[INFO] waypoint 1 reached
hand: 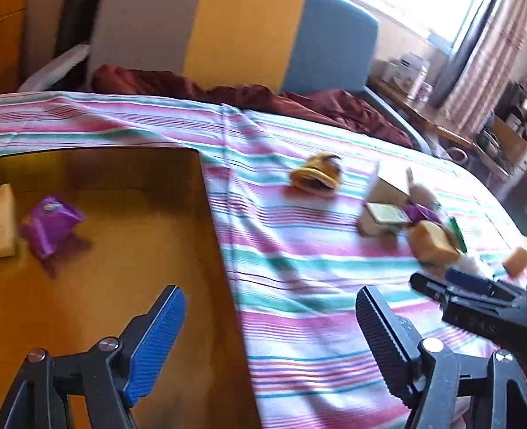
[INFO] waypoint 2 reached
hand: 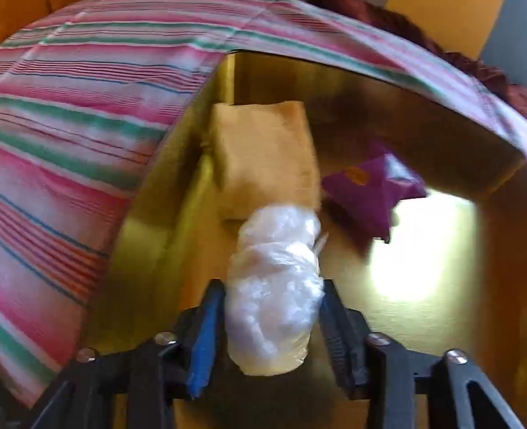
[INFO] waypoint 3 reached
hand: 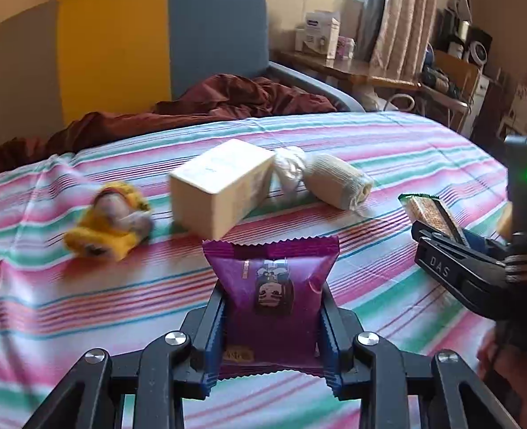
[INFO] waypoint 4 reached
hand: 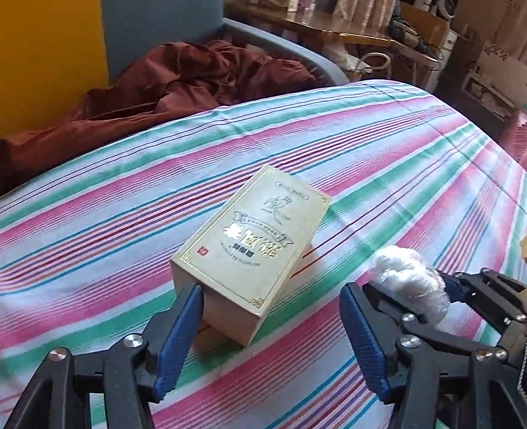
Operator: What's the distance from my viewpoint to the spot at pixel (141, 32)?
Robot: around 0.562 m
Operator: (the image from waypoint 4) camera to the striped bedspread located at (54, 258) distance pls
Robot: around 0.159 m
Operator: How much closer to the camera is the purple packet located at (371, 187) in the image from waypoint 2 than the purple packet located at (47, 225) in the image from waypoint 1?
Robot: 0.037 m
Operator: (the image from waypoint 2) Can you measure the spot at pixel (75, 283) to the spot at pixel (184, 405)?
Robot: around 0.091 m
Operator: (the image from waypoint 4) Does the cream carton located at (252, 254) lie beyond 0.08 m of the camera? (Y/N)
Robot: Y
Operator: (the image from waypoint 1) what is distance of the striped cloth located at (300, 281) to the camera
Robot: around 0.249 m
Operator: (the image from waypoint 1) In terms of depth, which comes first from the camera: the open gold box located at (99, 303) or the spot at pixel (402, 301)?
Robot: the open gold box located at (99, 303)
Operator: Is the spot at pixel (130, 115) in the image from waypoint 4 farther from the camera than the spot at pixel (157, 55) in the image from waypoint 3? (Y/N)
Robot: N
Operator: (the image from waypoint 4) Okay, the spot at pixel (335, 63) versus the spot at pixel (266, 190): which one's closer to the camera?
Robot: the spot at pixel (266, 190)
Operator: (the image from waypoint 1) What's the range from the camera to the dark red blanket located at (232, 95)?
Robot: around 0.513 m
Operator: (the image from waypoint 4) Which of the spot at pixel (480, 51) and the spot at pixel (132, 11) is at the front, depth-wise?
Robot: the spot at pixel (132, 11)
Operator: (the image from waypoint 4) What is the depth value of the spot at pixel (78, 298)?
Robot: around 0.145 m
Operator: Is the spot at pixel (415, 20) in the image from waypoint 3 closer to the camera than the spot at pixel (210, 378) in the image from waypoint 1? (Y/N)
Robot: N
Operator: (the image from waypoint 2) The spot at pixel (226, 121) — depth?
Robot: around 0.149 m
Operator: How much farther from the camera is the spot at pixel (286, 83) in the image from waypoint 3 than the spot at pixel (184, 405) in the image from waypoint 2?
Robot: 0.748 m
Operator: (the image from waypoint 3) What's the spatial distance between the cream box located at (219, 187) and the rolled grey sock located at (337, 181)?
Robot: around 0.122 m
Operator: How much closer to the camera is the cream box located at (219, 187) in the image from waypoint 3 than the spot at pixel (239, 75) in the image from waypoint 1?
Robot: 0.705 m
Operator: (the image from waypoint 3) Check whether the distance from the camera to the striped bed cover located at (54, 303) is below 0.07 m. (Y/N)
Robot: N
